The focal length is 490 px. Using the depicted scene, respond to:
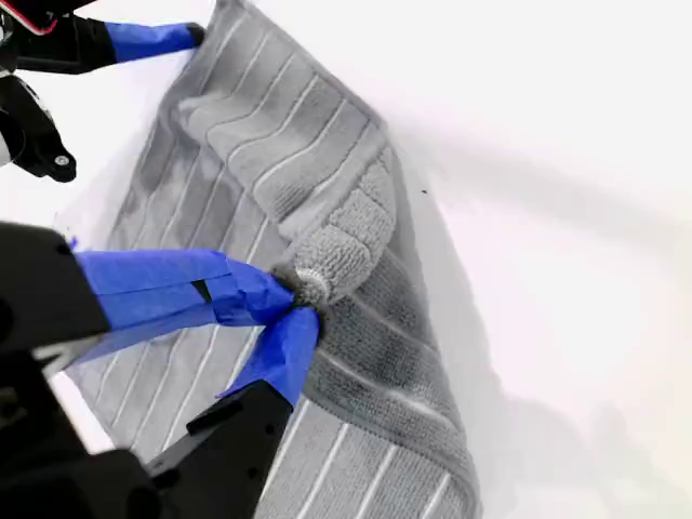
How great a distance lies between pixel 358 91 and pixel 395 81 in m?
0.018

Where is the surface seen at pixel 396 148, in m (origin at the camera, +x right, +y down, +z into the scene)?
(0.020, -0.049, 0.215)

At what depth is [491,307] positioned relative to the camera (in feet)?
0.621

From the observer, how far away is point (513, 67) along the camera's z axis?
0.189 metres

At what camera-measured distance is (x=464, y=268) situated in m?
0.196

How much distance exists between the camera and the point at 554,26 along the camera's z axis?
18.1 cm

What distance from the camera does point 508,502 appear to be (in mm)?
183

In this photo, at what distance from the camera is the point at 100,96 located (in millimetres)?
347

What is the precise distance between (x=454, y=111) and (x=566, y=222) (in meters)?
0.064

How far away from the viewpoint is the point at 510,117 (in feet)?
0.619

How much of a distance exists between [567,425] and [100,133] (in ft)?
1.119

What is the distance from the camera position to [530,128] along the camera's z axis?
18.4 centimetres

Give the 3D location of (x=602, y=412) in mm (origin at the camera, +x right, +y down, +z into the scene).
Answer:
(86, 52, 168)

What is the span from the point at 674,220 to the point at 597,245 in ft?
0.078

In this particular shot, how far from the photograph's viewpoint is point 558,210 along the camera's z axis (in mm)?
178

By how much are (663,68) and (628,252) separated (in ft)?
0.202

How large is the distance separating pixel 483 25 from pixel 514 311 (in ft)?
0.373

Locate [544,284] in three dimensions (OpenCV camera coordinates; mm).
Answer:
(71, 10, 180)
